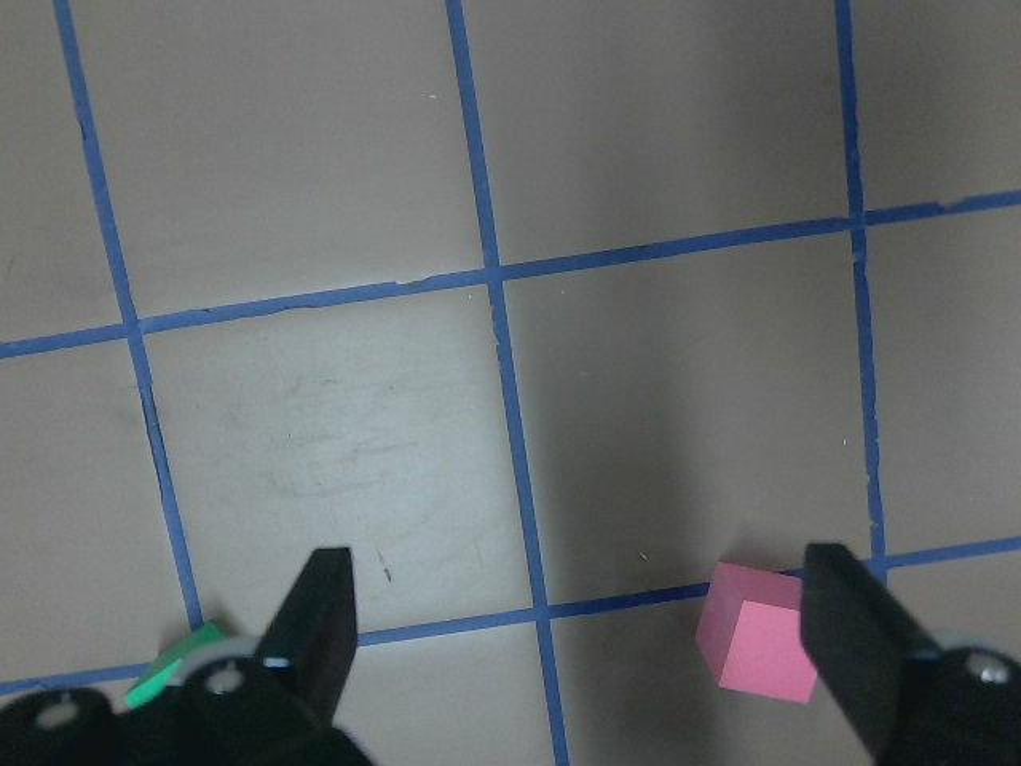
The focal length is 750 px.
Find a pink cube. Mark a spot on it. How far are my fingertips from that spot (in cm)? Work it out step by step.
Where the fingertips would meet: at (577, 561), depth ≈ 15.9 cm
Pink cube: at (750, 626), depth ≈ 46.4 cm
Forward = object depth - fingertip depth = 46.4 - 15.9 = 30.5 cm
Right of the fingertips ≈ 13.0 cm
Down from the fingertips ≈ 11.4 cm
Distance = sqrt(forward^2 + right^2 + down^2) = sqrt(30.5^2 + 13.0^2 + 11.4^2) = 35.1 cm
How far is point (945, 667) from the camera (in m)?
0.102
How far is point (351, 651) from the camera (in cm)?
14.2
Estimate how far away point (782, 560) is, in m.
0.517
